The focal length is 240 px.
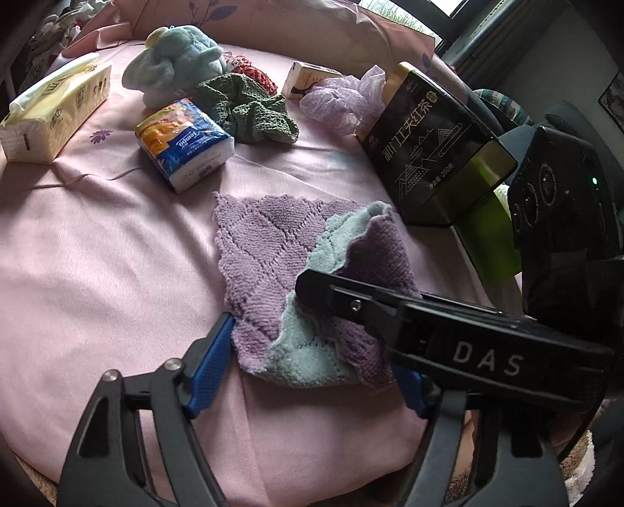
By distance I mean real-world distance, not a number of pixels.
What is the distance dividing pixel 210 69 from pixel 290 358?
243 mm

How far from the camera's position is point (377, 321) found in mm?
74

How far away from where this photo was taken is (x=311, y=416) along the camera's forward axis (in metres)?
0.10

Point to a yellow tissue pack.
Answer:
(54, 109)

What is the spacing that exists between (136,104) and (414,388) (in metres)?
0.31

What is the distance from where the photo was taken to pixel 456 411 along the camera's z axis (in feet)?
0.16

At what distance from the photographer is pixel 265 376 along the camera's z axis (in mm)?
97

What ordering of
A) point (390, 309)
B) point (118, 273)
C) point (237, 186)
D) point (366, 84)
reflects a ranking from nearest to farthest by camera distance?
point (390, 309), point (118, 273), point (237, 186), point (366, 84)

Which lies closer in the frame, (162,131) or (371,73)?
(162,131)

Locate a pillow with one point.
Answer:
(272,23)

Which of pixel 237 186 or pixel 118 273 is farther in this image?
pixel 237 186

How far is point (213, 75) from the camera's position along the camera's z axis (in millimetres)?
167

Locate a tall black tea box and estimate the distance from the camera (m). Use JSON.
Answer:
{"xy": [433, 136], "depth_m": 0.172}

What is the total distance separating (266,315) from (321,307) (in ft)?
0.09

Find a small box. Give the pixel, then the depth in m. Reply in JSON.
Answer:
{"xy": [307, 78], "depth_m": 0.246}

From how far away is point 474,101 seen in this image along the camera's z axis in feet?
1.89

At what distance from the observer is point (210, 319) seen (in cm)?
11.0

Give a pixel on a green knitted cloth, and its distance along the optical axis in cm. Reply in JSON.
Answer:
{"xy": [249, 105], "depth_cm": 17.5}

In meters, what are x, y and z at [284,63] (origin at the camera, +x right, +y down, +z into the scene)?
(-0.052, -0.365, 0.346)

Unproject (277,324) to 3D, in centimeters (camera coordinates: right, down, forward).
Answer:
(-1.7, 3.3, 11.1)

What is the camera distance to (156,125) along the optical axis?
0.414 ft

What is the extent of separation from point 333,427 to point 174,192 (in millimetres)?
172

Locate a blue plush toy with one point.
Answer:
(175, 58)
